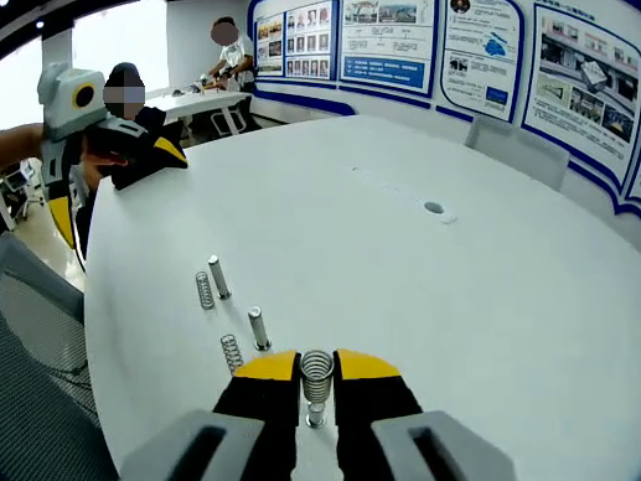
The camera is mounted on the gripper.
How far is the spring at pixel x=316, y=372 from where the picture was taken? Looks like 10.9 cm.
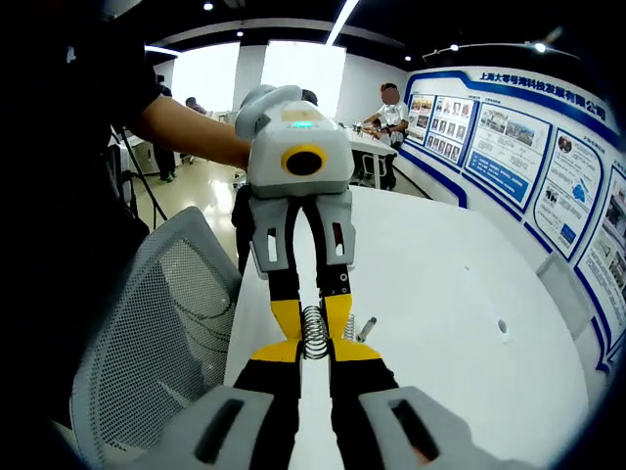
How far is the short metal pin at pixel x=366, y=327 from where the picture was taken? Looks like 27.7 cm.
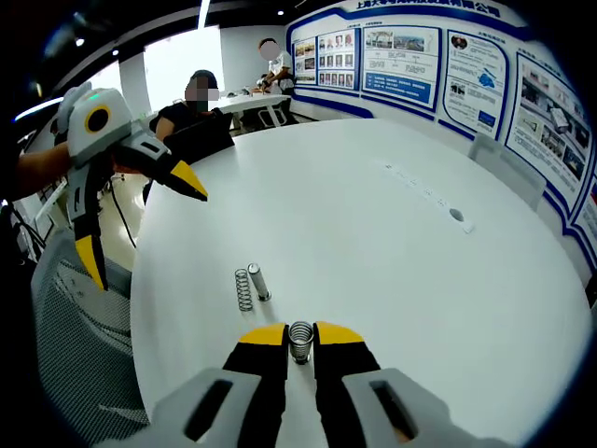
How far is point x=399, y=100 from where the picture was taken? Looks like 178.1 cm.
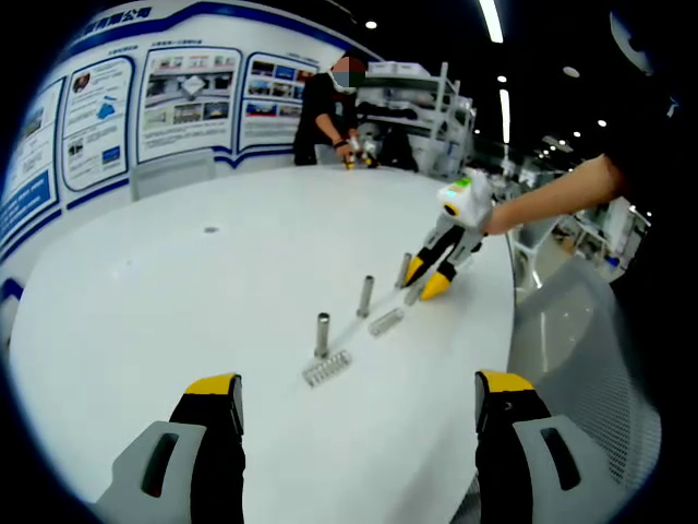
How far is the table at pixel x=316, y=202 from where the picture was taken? Looks like 68.3 cm.
